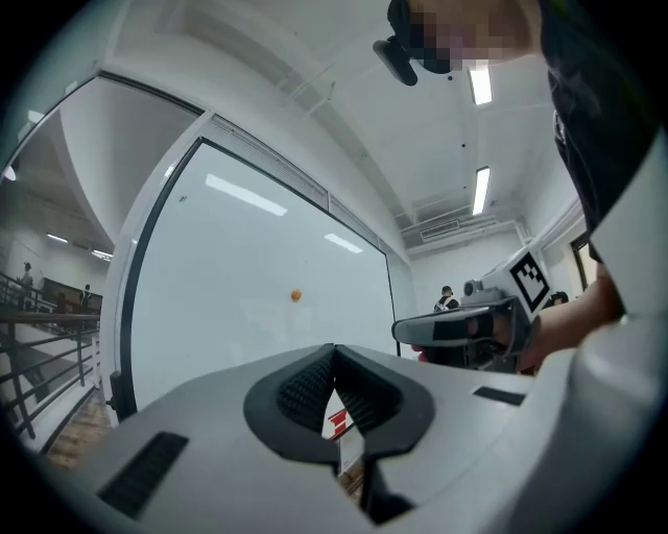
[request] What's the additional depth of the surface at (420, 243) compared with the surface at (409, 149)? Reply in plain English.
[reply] Close to 209 cm.
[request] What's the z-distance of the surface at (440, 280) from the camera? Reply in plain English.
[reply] I'd estimate 374 cm.
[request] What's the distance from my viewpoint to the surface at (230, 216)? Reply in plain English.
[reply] Around 35 cm.
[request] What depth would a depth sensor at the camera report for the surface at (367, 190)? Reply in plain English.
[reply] 266 cm or so.
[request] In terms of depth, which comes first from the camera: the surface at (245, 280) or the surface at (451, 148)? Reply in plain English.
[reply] Going with the surface at (245, 280).
